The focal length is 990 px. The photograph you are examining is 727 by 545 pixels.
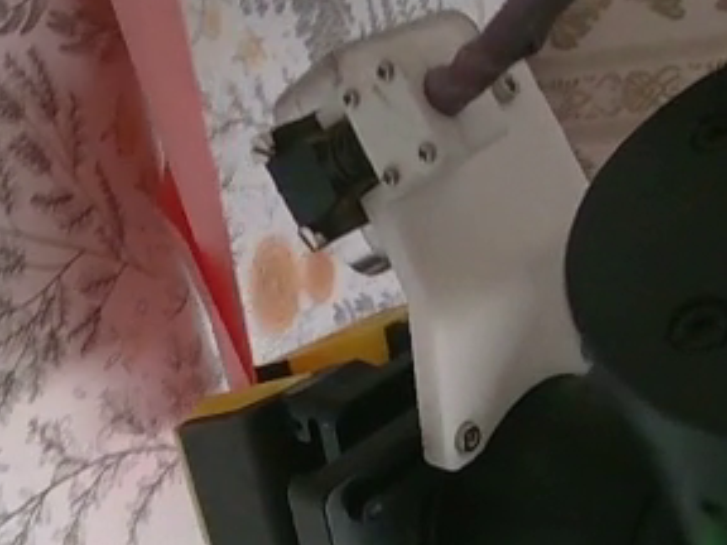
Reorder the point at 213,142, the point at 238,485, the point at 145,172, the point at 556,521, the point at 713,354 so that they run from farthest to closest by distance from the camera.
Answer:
the point at 213,142
the point at 145,172
the point at 238,485
the point at 556,521
the point at 713,354

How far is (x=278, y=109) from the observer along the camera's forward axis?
188mm

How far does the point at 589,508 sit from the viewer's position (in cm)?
17.0

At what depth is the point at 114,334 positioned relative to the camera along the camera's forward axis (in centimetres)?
30.0

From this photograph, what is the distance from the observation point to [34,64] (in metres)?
0.270

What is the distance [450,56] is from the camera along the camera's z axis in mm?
186

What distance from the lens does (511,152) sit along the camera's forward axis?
18.9 centimetres

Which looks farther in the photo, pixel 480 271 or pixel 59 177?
pixel 59 177

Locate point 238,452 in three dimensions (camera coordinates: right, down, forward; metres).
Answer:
(-0.027, 0.039, 0.212)

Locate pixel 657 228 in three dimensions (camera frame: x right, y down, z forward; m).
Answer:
(0.030, -0.004, 0.106)

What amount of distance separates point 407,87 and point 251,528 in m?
0.104

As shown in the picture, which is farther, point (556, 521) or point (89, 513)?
point (89, 513)

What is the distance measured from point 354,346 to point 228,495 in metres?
0.049

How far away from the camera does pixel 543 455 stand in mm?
180

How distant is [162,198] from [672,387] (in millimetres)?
252

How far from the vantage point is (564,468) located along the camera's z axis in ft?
0.577
